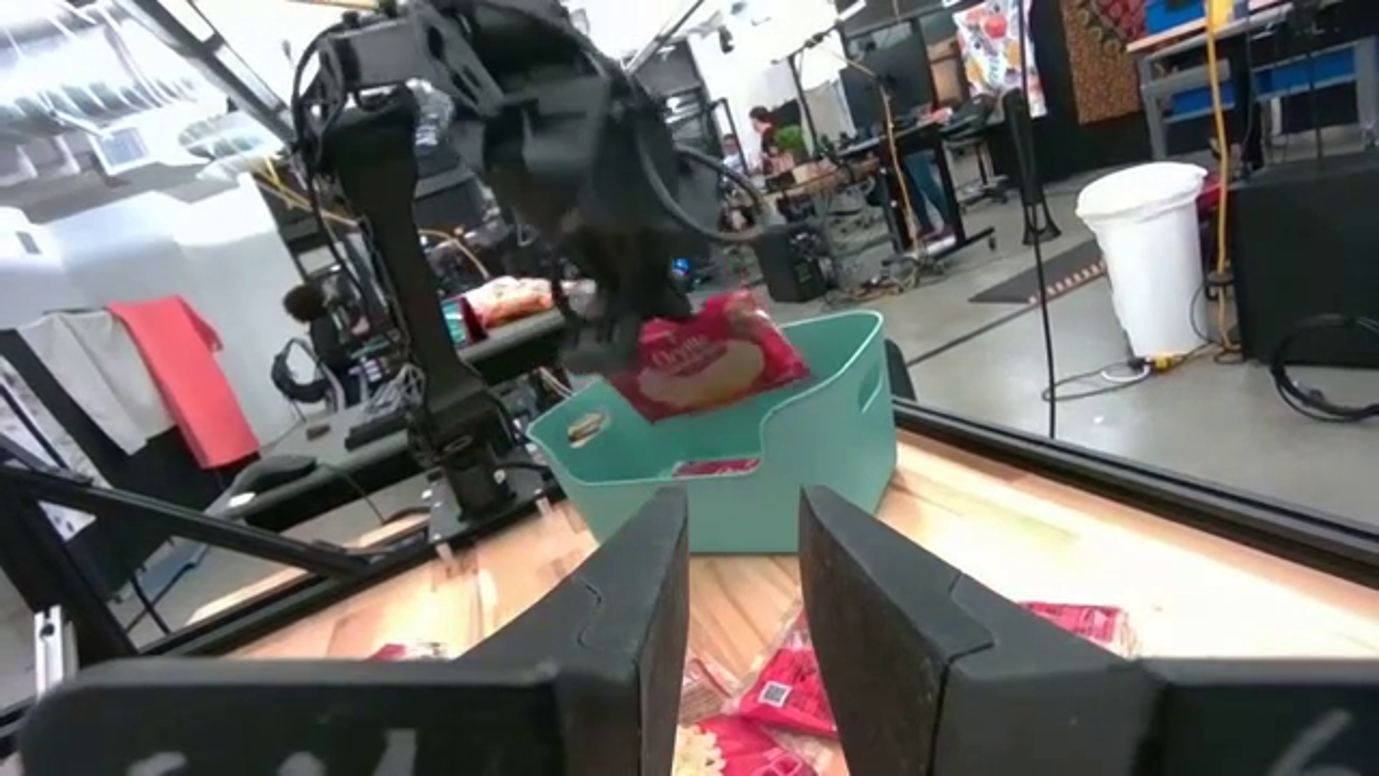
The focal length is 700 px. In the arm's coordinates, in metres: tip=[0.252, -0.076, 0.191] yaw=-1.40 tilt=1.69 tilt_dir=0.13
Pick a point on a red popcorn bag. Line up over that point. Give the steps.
Red popcorn bag: at (694, 358)
Where the gripper would land: below the picture
Error right in the picture ~ -0.024 m
Error up in the picture ~ 0.426 m
Picture right, in the arm's axes = (cos(yaw), sin(yaw)) = (cos(-1.40), sin(-1.40)) = (0.170, -0.985)
Picture up, in the arm's axes = (-sin(yaw), cos(yaw)) = (0.985, 0.170)
Move = error right * picture right + error up * picture up = -0.024 * (0.170, -0.985) + 0.426 * (0.985, 0.170) = (0.416, 0.096) m
Target = tip + move = (0.252, -0.076) + (0.416, 0.096) = (0.668, 0.020) m
Length of the move = sqrt(0.416**2 + 0.096**2) = 0.427 m
Already lined up (within 0.02 m)? 0.427 >= 0.02, so no
